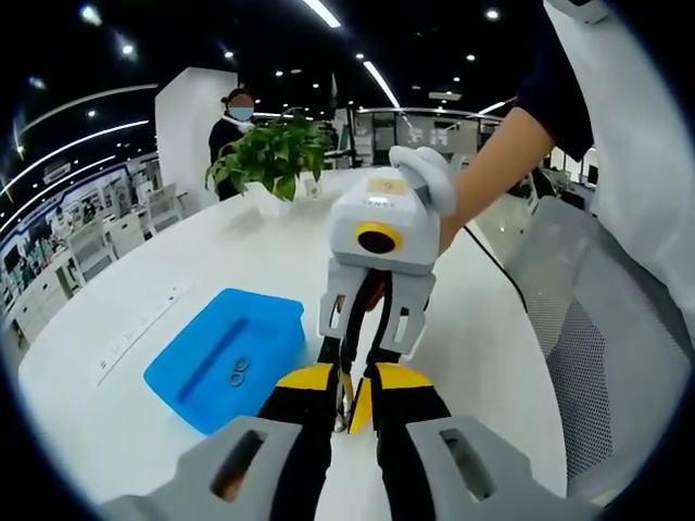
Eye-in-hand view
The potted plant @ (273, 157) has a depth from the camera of 55 centimetres.
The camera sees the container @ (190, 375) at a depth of 19 centimetres.
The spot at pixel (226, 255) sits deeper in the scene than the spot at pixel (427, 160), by 35 centimetres.
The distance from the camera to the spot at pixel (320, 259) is 43 centimetres.
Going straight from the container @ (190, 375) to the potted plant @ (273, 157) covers 55 centimetres.
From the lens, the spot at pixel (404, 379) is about 9 centimetres away.
